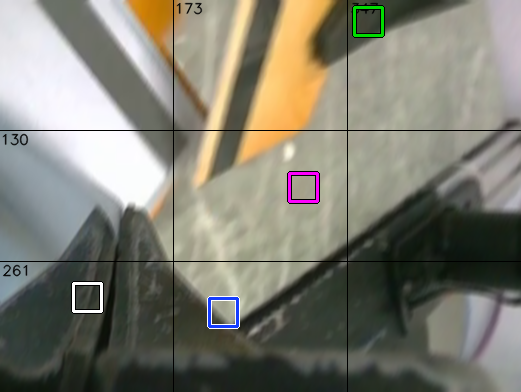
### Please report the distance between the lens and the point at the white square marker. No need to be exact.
0.09 metres

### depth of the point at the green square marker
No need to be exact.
0.20 metres

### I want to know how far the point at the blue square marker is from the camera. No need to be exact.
0.34 metres

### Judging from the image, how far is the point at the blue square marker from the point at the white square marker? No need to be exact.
0.26 metres

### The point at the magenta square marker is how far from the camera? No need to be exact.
0.41 metres

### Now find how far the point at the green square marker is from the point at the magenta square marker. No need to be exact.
0.22 metres

